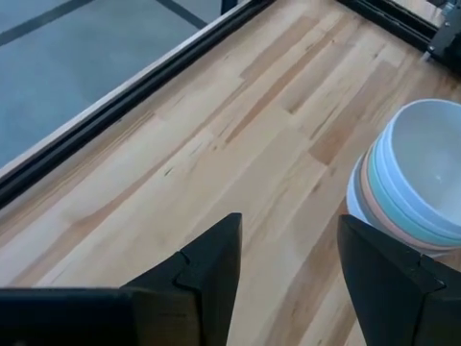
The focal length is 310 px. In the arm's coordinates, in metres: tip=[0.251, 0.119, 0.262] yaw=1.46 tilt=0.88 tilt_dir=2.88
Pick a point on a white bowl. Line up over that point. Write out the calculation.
White bowl: at (458, 169)
Going straight down, the gripper lands at: (233, 312)
Gap right in the picture ≈ 0.237 m
Gap up in the picture ≈ 0.140 m
Picture right, in the arm's axes = (cos(yaw), sin(yaw)) = (cos(1.46), sin(1.46)) = (0.111, 0.994)
Picture up, in the arm's axes = (-sin(yaw), cos(yaw)) = (-0.994, 0.111)
Move = gap right × picture right + gap up × picture up = 0.237 × (0.111, 0.994) + 0.140 × (-0.994, 0.111) = (-0.113, 0.251) m
Target = tip + move = (0.251, 0.119) + (-0.113, 0.251) = (0.138, 0.370) m
Length of the move = √((-0.113)² + 0.251²) = 0.275 m
Lined up before the move (within 0.02 m)? 0.275 ≥ 0.02, so no
